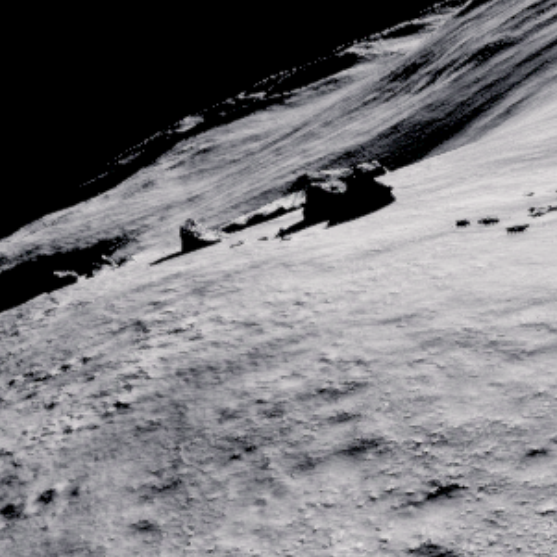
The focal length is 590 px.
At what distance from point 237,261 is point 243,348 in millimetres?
14071

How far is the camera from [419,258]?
64.3 ft

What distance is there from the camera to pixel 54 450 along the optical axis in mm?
16847

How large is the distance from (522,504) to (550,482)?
48 cm

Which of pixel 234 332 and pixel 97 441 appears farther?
pixel 234 332

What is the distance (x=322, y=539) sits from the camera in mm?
8521

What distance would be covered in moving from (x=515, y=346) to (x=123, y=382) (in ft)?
42.1

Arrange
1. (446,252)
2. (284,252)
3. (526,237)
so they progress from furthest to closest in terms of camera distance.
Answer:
(284,252) > (446,252) > (526,237)

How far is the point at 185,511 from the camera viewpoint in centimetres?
1089

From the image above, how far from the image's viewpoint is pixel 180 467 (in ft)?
41.1

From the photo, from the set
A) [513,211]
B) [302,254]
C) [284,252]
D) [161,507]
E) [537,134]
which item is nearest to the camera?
[161,507]

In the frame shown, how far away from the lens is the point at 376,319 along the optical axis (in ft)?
50.2

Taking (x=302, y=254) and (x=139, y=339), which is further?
(x=302, y=254)

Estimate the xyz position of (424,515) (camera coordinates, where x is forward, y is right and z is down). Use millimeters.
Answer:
(8012, 1930, 3081)

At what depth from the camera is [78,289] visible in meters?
46.7

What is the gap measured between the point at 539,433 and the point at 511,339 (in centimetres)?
327

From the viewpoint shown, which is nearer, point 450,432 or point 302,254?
point 450,432

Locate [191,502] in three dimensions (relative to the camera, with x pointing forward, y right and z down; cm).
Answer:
(1108, -155, 399)

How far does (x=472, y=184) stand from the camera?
1392 inches

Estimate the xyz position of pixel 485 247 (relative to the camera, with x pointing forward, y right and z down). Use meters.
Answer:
(18.37, 6.51, -1.03)

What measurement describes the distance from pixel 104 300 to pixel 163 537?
2639 cm

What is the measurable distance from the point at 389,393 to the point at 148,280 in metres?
26.7

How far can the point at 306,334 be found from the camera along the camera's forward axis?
16.3 meters
